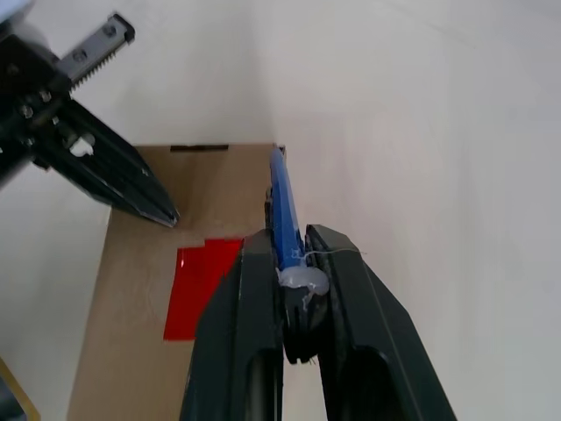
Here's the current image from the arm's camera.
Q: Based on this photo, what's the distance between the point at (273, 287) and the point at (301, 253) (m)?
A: about 0.015 m
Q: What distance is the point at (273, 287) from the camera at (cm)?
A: about 6.5 cm
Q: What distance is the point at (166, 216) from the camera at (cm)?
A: about 15.9 cm
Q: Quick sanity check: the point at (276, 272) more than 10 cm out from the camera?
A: no
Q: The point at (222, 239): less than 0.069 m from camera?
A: no
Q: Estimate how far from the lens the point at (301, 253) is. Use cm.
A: about 7.7 cm
